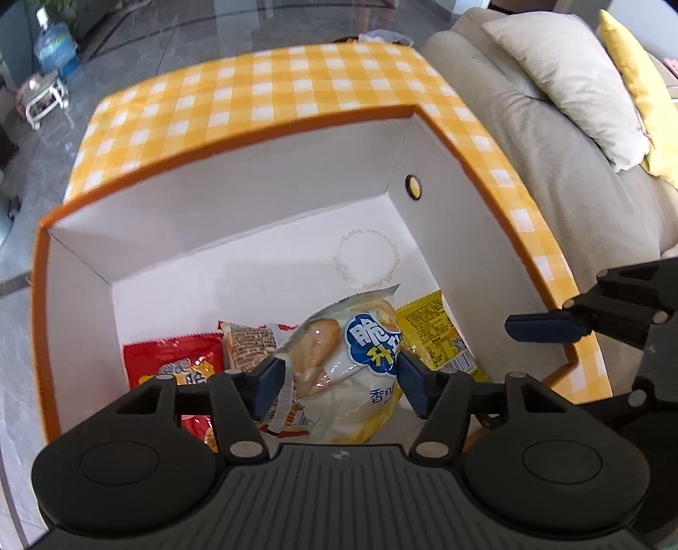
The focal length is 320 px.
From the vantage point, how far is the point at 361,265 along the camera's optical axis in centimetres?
27.2

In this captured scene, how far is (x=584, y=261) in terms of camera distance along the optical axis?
0.392 metres

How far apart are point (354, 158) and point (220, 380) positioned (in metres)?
0.200

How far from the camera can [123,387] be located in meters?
0.198

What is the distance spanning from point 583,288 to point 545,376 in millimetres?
348

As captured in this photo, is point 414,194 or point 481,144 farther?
point 481,144

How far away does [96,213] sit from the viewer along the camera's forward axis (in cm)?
16.3

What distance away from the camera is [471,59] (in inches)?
20.80

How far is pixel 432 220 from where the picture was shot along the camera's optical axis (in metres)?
0.249

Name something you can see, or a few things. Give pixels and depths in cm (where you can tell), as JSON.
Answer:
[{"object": "water jug", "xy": [54, 45]}, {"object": "striped packet", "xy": [254, 342], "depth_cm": 20.5}, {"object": "pale snack bag", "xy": [348, 358], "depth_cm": 12.9}, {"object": "beige sofa", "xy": [551, 126], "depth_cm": 43.4}, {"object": "ring stain", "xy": [366, 261]}, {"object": "red packet", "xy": [174, 364], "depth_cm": 20.1}]

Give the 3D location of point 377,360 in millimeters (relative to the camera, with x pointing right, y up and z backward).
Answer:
(15, -32, -130)

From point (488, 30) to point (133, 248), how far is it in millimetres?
699

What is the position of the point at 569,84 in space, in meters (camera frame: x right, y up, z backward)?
(0.422, 0.369, -0.380)

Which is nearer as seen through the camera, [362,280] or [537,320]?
[537,320]

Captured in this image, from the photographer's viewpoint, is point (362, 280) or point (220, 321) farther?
point (362, 280)

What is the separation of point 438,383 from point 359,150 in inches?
7.44

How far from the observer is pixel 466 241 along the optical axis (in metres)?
0.217

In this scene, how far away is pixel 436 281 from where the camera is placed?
27.4cm
